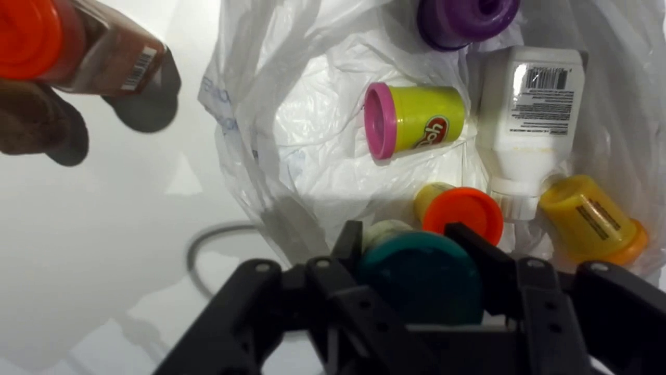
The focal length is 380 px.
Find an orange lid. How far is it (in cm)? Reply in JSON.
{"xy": [463, 204], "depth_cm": 24.3}
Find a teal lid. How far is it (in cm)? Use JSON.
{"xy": [417, 269], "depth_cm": 14.4}
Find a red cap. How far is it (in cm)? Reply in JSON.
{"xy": [42, 34], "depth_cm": 15.9}
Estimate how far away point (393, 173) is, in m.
0.29
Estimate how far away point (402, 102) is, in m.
0.24
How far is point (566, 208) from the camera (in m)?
0.27
